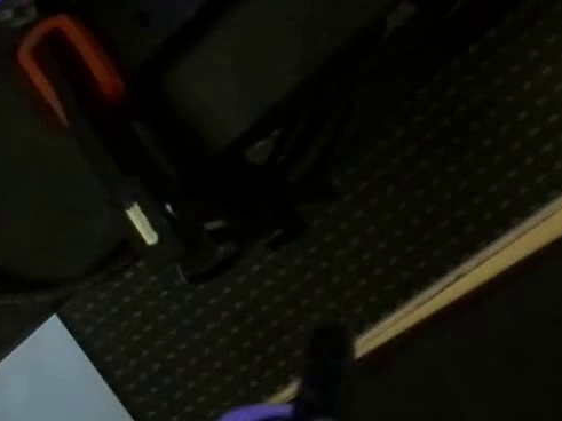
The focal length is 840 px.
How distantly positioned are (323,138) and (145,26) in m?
0.23

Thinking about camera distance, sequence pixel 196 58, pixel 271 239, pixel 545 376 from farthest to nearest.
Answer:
pixel 271 239
pixel 196 58
pixel 545 376

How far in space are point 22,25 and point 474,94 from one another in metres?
0.77

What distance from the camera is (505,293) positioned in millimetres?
284

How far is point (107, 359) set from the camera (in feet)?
4.27

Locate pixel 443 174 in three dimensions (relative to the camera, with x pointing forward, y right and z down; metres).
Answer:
(1.080, 0.211, -0.048)

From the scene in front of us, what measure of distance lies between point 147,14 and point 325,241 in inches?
32.57

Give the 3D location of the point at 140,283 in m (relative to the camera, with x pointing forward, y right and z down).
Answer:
(1.265, -0.198, 0.107)

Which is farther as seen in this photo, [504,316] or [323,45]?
[323,45]

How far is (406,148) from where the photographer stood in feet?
3.59

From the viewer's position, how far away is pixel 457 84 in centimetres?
105.6

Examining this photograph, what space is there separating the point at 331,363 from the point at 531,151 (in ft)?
3.13

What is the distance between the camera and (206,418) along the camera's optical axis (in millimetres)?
1262

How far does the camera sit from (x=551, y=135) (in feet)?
3.36

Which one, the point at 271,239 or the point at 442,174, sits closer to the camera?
the point at 271,239

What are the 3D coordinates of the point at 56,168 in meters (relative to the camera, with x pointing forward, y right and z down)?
(0.380, -0.092, -0.017)

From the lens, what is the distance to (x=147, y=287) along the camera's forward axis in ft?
4.14

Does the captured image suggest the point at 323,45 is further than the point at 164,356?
No

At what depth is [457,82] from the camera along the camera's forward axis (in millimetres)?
1056

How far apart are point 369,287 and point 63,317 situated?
470 millimetres

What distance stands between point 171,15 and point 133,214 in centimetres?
7.9

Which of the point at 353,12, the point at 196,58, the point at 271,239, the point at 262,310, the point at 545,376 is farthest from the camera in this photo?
the point at 262,310

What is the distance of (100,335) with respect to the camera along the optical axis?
1.30 m
